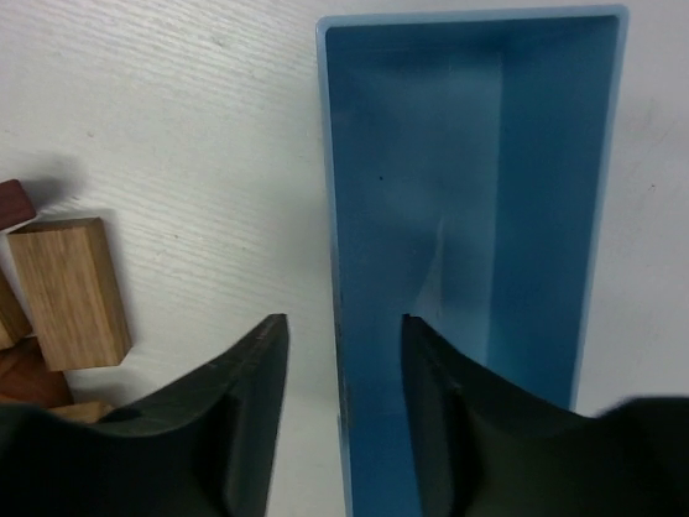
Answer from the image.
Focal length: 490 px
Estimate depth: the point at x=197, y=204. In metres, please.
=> Roughly 0.19 metres.
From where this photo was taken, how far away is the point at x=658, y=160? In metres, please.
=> Roughly 0.20 metres.
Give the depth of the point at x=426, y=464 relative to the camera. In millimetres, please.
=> Roughly 96 millimetres.
